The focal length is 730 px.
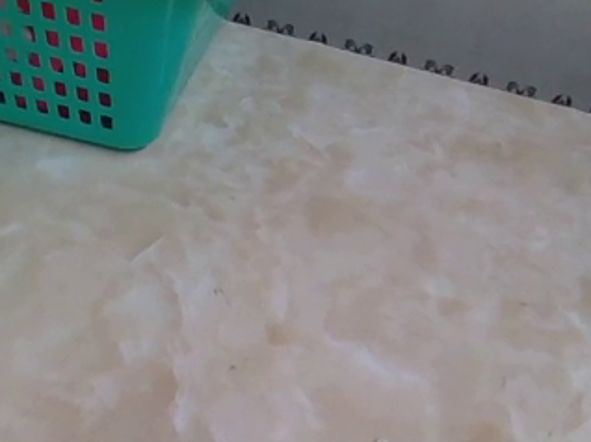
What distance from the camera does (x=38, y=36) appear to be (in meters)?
0.304

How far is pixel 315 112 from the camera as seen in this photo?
0.416m

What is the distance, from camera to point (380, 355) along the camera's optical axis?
0.286 m

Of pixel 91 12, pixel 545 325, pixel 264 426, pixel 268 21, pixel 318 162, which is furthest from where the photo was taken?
pixel 268 21

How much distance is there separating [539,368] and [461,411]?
1.74 inches

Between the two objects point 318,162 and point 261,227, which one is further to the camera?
point 318,162

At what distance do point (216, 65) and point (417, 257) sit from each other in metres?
0.178

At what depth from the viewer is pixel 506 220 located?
369mm

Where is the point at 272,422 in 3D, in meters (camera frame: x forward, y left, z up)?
(0.251, 0.008, -0.070)

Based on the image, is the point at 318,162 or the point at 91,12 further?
the point at 318,162

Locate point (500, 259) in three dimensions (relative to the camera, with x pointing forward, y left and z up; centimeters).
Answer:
(34.6, -9.3, -1.8)

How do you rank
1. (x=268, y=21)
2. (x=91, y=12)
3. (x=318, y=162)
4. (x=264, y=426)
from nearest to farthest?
(x=264, y=426), (x=91, y=12), (x=318, y=162), (x=268, y=21)

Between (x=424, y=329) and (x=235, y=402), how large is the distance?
0.089m

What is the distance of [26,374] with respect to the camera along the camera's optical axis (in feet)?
0.809

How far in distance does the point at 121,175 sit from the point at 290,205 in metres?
0.081

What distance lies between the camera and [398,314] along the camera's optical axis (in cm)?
30.4

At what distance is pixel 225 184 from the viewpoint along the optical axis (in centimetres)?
35.1

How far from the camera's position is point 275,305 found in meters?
0.295

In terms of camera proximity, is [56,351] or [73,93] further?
[73,93]

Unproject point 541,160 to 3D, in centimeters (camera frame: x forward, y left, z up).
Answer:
(41.8, -13.3, 3.2)

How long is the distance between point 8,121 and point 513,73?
354mm

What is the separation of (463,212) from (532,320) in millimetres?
71

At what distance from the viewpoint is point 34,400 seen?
0.239 meters
